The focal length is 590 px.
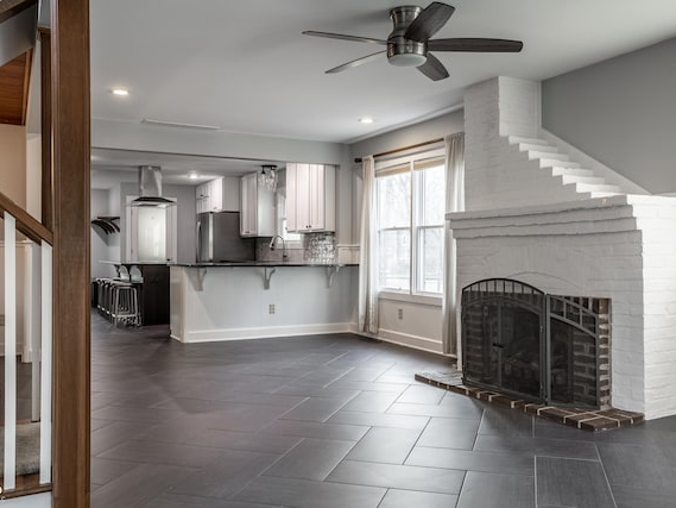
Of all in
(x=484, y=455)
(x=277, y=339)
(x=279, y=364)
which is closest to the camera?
(x=484, y=455)

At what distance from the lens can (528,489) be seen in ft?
8.34

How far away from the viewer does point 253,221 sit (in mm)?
9289

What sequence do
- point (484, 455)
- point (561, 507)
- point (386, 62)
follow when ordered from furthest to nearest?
1. point (386, 62)
2. point (484, 455)
3. point (561, 507)

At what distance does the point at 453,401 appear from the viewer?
161 inches

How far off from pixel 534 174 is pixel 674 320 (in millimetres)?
1409

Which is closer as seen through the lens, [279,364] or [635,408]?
[635,408]

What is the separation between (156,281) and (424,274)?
14.0ft

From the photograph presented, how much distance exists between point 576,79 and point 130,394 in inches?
162

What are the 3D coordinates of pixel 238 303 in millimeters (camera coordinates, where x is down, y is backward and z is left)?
(593, -7084, 1184)

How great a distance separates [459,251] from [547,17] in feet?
6.65

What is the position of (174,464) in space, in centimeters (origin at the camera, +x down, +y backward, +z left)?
(100, -285, 78)

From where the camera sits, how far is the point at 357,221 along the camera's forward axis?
298 inches

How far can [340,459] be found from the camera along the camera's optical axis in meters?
2.93

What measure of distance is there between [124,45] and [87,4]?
6.83ft

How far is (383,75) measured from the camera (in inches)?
186

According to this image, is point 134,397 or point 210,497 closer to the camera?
point 210,497

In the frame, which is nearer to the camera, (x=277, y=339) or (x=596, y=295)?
(x=596, y=295)

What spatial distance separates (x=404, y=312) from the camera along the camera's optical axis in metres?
6.63

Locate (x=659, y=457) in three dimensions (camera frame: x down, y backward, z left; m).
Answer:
(1.01, -2.94, -1.60)

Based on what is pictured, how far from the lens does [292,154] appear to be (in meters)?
7.33

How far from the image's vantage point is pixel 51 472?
6.70 ft

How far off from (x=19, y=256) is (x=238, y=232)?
13.3ft
